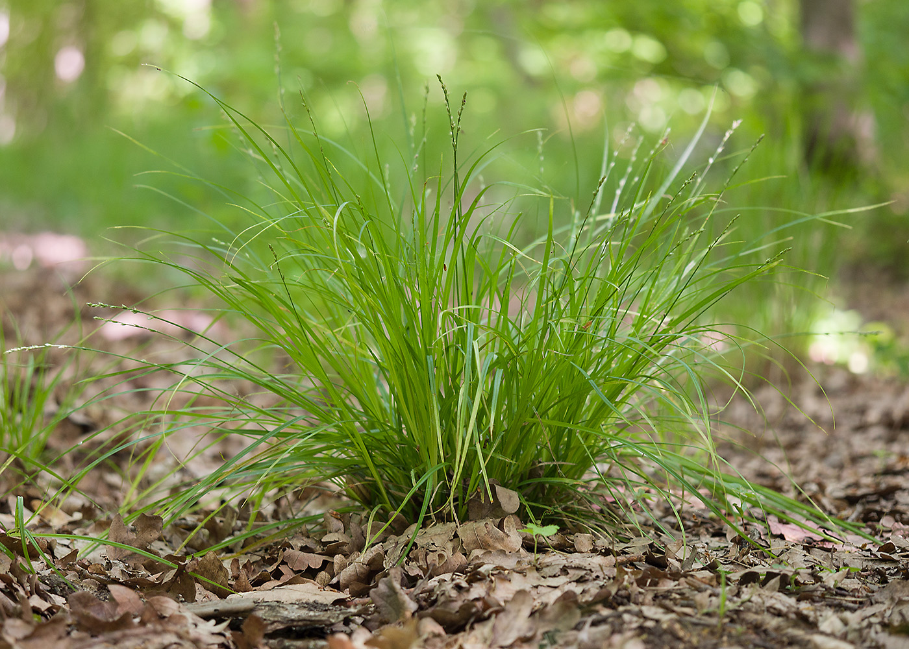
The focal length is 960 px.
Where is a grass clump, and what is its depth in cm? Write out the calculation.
Pixel: (463, 335)
Endpoints: (142, 259), (731, 374)
Apparent size = √((731 - 142)² + (374 - 259)²) = 600 px
Physical size ≈ 51.2 cm
Depth = focal length × physical size / apparent size = 960 × 51.2 / 600 = 81.9 cm
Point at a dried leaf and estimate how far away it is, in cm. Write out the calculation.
Pixel: (487, 537)
Endpoints: (457, 532), (521, 544)
Apparent size = √((521 - 457)² + (544 - 532)²) = 65 px
Physical size ≈ 5.2 cm
Depth = focal length × physical size / apparent size = 960 × 5.2 / 65 = 76.8 cm
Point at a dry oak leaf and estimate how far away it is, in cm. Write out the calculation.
Pixel: (293, 594)
Endpoints: (227, 597), (347, 596)
Apparent size = √((347 - 227)² + (597 - 596)²) = 120 px
Physical size ≈ 9.3 cm
Depth = focal length × physical size / apparent size = 960 × 9.3 / 120 = 74.4 cm
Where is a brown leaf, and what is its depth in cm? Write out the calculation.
Pixel: (97, 614)
Endpoints: (66, 600), (131, 627)
Apparent size = √((131 - 66)² + (627 - 600)²) = 70 px
Physical size ≈ 5.1 cm
Depth = focal length × physical size / apparent size = 960 × 5.1 / 70 = 69.9 cm
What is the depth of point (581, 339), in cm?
80.2
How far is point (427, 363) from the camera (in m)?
0.77
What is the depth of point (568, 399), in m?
0.79
